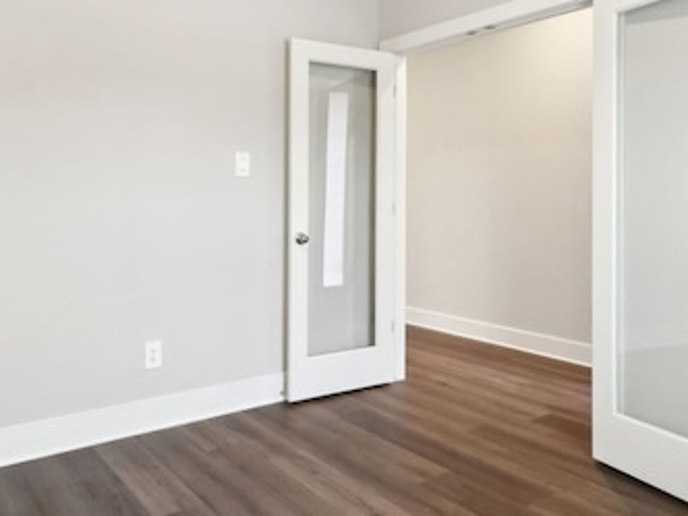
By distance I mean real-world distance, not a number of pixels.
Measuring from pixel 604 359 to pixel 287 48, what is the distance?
2392 millimetres

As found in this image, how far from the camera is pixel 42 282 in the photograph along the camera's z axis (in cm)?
289

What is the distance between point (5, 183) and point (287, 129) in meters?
1.49

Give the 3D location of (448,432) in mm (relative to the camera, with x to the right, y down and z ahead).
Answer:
(535, 871, 3145)

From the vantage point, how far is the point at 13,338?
112 inches

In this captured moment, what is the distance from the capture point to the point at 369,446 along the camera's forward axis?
118 inches

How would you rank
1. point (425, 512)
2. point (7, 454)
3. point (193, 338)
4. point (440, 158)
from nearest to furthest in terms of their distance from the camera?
point (425, 512) < point (7, 454) < point (193, 338) < point (440, 158)

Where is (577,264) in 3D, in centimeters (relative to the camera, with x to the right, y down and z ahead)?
(167, 3, 432)

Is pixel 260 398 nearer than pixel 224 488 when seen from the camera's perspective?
No

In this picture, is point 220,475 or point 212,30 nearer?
point 220,475

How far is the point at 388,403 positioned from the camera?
3.62m

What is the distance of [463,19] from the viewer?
3317 mm

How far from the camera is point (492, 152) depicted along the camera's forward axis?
491 cm

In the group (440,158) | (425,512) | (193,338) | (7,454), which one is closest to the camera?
(425,512)

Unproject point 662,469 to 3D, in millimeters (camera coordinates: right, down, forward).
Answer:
(1263, 829, 2443)

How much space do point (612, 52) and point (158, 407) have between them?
278 cm

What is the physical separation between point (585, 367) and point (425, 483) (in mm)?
2124

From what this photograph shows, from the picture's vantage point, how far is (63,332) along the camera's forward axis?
297 centimetres

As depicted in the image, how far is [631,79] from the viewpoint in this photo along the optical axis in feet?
8.40

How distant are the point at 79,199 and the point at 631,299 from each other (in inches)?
102

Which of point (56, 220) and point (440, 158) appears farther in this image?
point (440, 158)

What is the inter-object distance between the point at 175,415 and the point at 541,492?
6.14 feet

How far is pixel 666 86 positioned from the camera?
2.45 m
